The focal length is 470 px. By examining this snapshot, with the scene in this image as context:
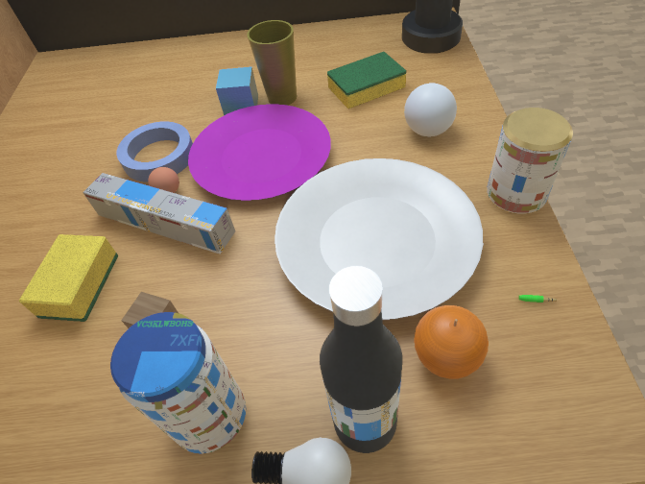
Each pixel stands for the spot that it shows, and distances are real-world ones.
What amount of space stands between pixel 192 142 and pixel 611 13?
2236 mm

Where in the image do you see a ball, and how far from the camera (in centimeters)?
(164, 180), 63.3 centimeters

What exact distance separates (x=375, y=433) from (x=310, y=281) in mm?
191

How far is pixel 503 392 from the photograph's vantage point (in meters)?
0.451

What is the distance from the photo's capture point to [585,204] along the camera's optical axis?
1.448 m

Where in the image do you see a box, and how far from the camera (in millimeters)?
(161, 212), 580 millimeters

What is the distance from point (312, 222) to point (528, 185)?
25.9 centimetres

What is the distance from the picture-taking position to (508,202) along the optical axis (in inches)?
22.50

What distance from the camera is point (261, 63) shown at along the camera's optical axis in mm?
706

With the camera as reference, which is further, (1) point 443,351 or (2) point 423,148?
(2) point 423,148

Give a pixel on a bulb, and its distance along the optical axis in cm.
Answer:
(303, 465), 38.4 cm

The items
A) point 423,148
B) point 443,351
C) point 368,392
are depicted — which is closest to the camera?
point 368,392

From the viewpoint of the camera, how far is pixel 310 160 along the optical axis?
0.663 metres

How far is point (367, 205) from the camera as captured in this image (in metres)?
0.612

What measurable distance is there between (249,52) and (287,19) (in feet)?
0.375

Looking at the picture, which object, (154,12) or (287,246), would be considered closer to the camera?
(287,246)

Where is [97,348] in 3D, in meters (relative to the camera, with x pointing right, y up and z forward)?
(-0.245, -0.116, 0.525)

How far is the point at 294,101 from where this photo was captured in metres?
0.772

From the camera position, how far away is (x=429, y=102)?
2.078ft

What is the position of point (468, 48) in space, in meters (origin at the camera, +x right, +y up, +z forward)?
(0.256, 0.339, 0.823)

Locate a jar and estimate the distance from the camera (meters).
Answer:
(179, 381), 0.337 meters
